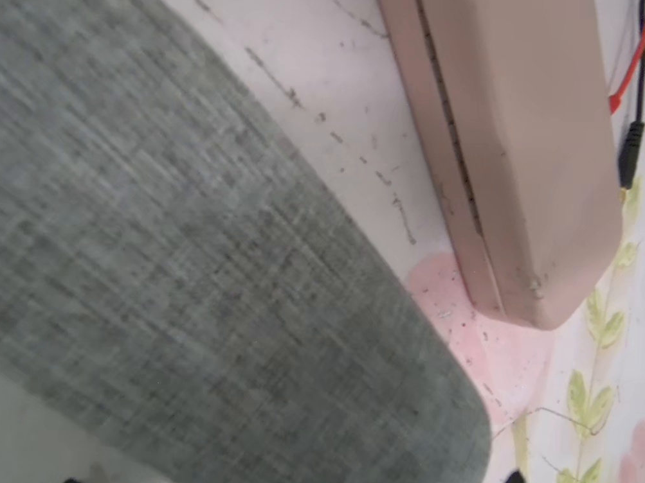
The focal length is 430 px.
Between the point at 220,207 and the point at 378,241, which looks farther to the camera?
the point at 378,241

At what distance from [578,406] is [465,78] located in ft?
0.647

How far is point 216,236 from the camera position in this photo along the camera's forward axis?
7.3cm

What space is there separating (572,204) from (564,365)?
0.107 metres

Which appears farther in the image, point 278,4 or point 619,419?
point 619,419

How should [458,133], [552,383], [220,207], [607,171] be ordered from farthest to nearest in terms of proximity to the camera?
[552,383], [607,171], [458,133], [220,207]

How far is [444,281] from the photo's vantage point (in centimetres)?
16.8

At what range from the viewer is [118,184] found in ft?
0.214

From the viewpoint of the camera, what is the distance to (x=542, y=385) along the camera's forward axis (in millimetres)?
216

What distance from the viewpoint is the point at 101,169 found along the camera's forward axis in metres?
0.064

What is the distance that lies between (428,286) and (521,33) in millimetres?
80

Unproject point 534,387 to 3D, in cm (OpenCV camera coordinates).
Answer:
(10.2, 6.7, 21.2)

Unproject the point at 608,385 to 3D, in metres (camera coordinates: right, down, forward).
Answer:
(0.169, 0.081, 0.261)

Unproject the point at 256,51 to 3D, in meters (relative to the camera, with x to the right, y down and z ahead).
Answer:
(-0.018, -0.046, 0.116)

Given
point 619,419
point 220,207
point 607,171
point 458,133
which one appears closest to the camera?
point 220,207

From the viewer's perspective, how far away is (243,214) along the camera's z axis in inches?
2.97

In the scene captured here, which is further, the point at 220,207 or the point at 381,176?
the point at 381,176

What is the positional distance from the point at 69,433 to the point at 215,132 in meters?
0.072

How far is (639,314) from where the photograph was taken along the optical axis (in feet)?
0.924

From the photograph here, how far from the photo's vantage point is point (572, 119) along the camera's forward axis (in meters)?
0.155

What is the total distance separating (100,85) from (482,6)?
0.339ft

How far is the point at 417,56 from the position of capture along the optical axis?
0.456 ft

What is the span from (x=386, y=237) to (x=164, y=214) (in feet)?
0.302
